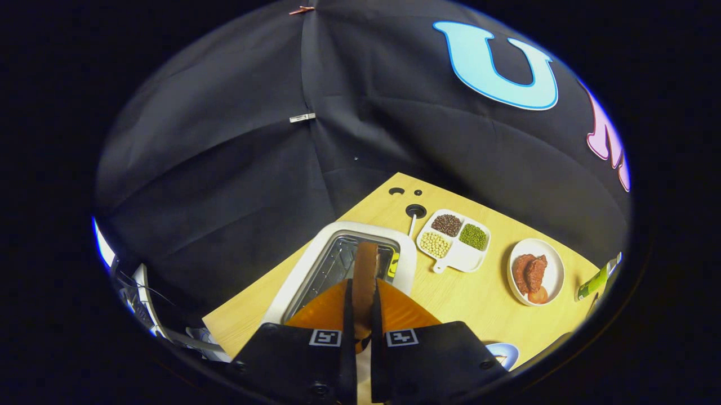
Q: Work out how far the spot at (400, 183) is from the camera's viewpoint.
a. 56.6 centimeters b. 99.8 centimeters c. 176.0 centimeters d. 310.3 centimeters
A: a
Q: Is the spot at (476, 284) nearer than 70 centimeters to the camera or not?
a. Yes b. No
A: a
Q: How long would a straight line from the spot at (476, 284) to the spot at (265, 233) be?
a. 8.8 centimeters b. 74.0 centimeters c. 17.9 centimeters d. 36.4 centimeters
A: b
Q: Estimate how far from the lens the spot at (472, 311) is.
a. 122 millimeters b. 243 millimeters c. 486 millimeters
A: b
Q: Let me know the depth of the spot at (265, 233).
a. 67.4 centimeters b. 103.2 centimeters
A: a
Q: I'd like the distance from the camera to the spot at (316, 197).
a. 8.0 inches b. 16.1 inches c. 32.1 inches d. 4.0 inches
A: c
